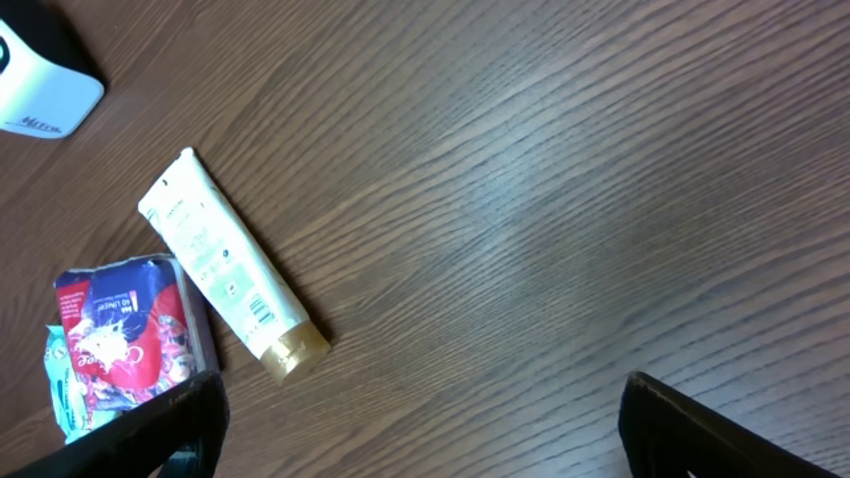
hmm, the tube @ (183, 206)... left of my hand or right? left
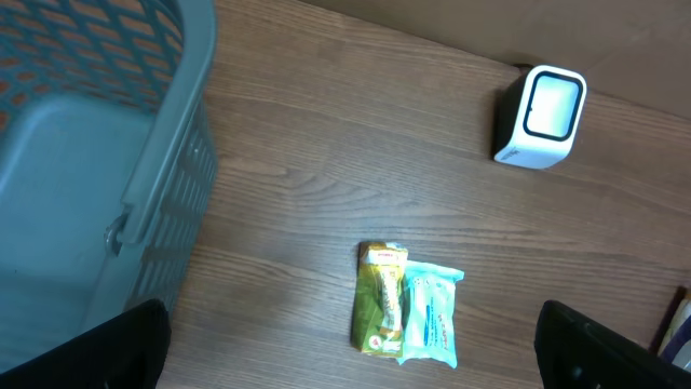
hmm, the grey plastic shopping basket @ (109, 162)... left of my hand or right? left
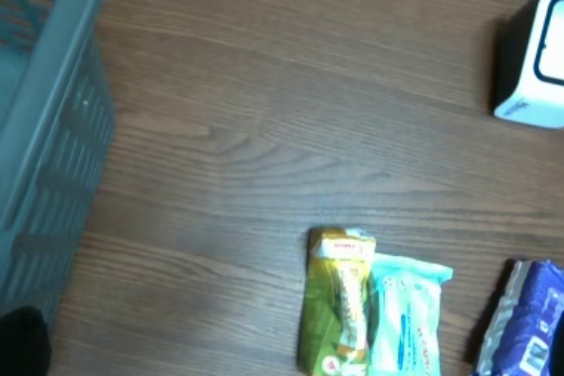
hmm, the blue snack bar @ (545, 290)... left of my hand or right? right
